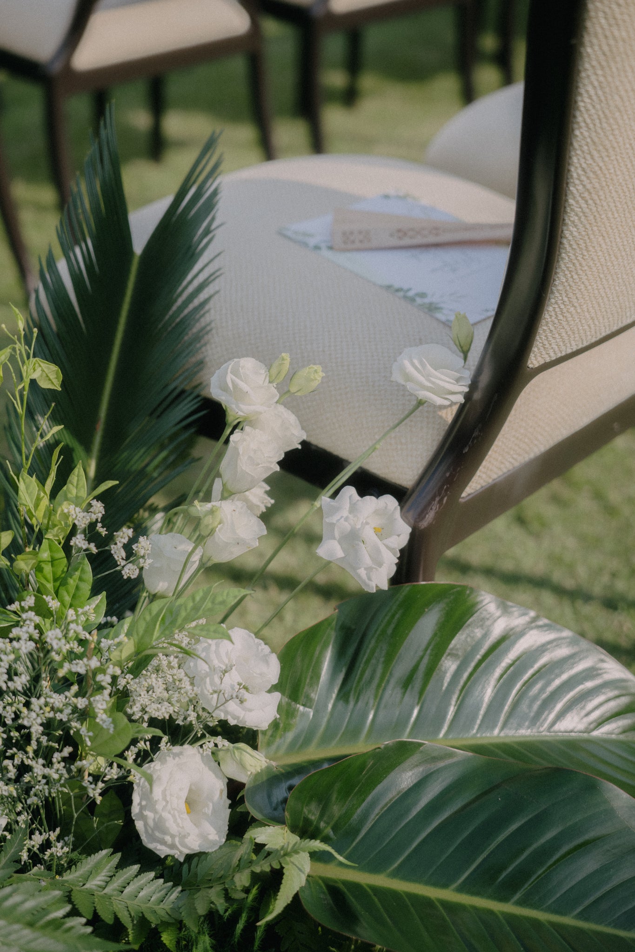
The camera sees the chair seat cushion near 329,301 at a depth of 1.6 metres.
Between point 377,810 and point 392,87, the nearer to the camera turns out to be point 377,810.
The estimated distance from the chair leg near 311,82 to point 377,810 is 2.3 metres.
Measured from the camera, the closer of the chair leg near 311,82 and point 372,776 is point 372,776.
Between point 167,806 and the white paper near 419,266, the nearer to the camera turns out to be point 167,806.
